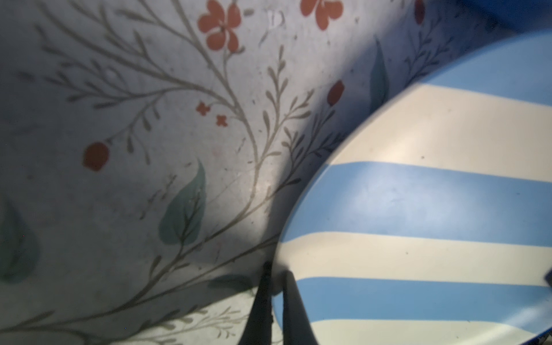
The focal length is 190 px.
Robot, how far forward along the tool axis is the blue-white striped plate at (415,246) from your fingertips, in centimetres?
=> 0.8 cm
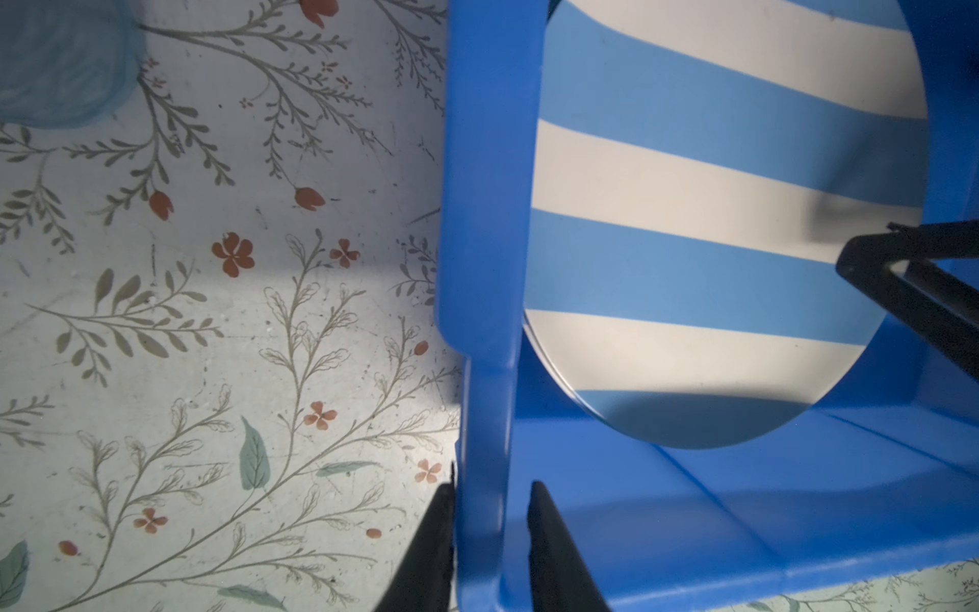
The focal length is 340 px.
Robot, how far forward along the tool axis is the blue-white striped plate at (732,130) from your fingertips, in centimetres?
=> 9.4 cm
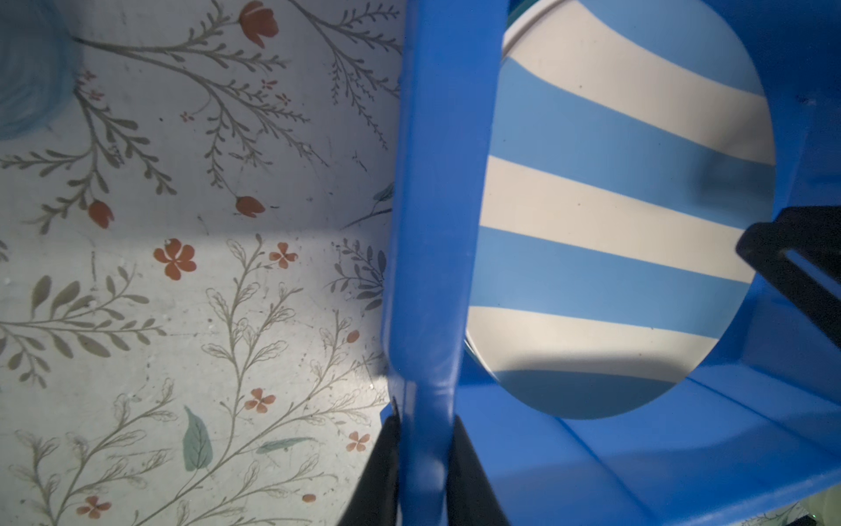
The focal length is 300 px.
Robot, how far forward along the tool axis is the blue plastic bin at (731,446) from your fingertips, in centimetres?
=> 4.0 cm
